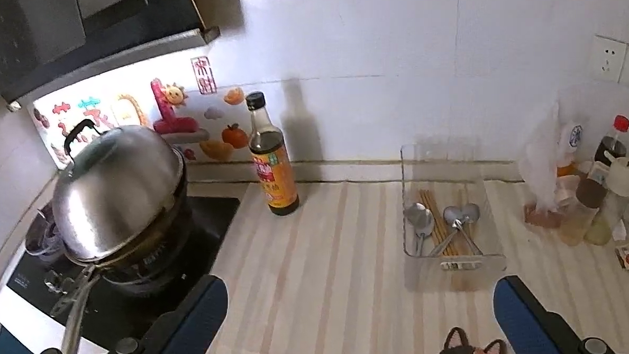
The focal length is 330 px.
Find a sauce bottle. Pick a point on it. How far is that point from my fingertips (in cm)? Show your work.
Where the fingertips would meet: at (359, 266), depth ≈ 13.1 cm
Sauce bottle: at (275, 173), depth ≈ 52.0 cm
Ahead = object depth − fingertip depth = 52.0 − 13.1 = 38.9 cm
Right of the fingertips ≈ -13.9 cm
Down from the fingertips ≈ -4.8 cm
Distance = √(ahead² + right² + down²) = √(38.9² + (-13.9)² + (-4.8)²) = 41.6 cm
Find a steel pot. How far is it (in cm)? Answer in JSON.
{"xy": [125, 178], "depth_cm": 37.7}
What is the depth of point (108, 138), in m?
0.395
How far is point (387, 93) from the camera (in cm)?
53.2
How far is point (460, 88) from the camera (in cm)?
51.4
